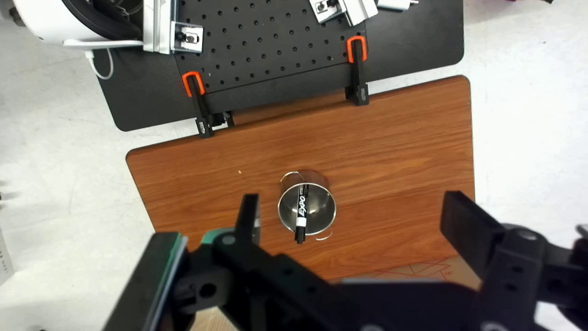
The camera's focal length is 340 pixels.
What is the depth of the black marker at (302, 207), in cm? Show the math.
Actual size ≈ 9.9 cm
Endpoints: (299, 243), (304, 184)
Size in the image = √((304 − 299)² + (243 − 184)²) = 59 px
Depth = focal length × actual size ÷ size in the image = 340 × 9.9 ÷ 59 = 57.1 cm
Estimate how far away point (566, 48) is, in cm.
124.0
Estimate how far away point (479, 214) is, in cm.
13.3
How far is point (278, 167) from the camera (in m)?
0.603
